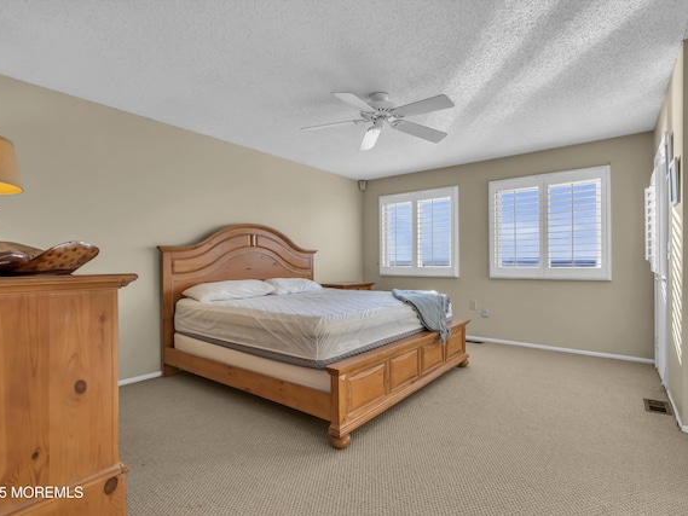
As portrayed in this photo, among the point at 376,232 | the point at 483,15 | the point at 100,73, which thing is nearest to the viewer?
the point at 483,15

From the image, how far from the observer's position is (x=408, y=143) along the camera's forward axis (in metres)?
4.18

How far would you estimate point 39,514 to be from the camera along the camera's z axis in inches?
38.0

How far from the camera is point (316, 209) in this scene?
17.7 ft

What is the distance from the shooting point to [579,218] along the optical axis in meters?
4.21

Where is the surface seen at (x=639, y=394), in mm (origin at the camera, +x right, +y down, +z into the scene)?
(2393, 1107, 2974)

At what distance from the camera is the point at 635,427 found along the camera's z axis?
2.41 metres

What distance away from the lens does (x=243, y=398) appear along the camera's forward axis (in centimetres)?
301

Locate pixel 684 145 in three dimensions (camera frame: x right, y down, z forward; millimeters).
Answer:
(2166, -714, 2324)

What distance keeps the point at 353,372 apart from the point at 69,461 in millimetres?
1555

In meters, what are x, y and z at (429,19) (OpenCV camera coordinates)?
(0.48, -1.34, 2.08)

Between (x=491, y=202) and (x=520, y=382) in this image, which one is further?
(x=491, y=202)

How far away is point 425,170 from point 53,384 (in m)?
5.16

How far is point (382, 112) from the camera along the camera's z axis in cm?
293

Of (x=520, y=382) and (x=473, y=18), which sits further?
(x=520, y=382)

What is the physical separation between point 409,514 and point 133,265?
10.1 feet

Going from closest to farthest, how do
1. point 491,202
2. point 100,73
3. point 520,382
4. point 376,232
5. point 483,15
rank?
1. point 483,15
2. point 100,73
3. point 520,382
4. point 491,202
5. point 376,232

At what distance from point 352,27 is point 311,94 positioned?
906 mm

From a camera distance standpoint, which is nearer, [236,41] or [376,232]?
[236,41]

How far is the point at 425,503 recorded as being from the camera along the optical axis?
1.69 meters

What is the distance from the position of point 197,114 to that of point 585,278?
4443 millimetres

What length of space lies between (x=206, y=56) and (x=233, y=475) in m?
2.55

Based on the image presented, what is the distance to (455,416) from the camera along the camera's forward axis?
103 inches
